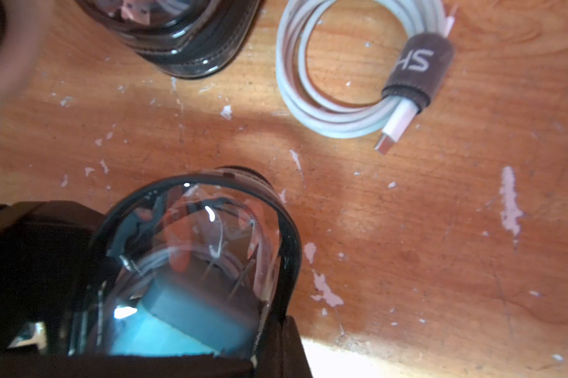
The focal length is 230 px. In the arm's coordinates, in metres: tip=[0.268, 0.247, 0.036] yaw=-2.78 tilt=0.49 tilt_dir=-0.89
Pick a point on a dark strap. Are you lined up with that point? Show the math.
Dark strap: at (418, 67)
Where the gripper would land: (291, 304)
Error right in the picture ≈ 0.052 m
Error up in the picture ≈ 0.099 m
Picture right, in the arm's axes = (cos(yaw), sin(yaw)) = (cos(-2.78), sin(-2.78)) = (-0.935, -0.354)
Picture up, in the arm's axes = (-sin(yaw), cos(yaw)) = (0.354, -0.935)
Move = error right × picture right + error up × picture up = 0.052 × (-0.935, -0.354) + 0.099 × (0.354, -0.935) = (-0.014, -0.111) m
Goal = tip + move = (0.268, 0.247) + (-0.014, -0.111) = (0.254, 0.136) m
Length of the move = √((-0.014)² + (-0.111)²) = 0.112 m
Lined up (within 0.02 m)? 0.112 ≥ 0.02, so no
